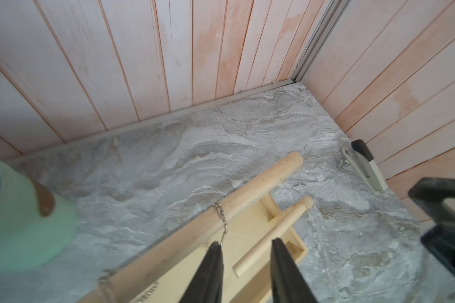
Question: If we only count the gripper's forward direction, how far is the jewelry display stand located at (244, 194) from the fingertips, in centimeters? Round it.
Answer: 6

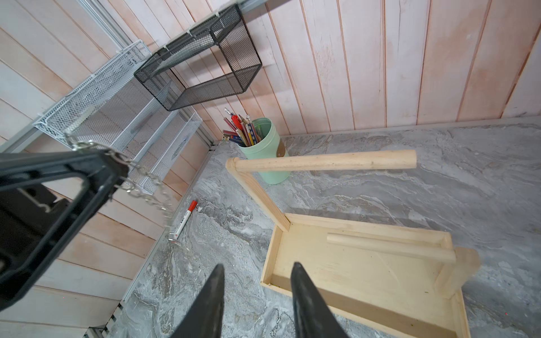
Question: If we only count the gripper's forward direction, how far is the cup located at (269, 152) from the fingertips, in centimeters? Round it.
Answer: 39

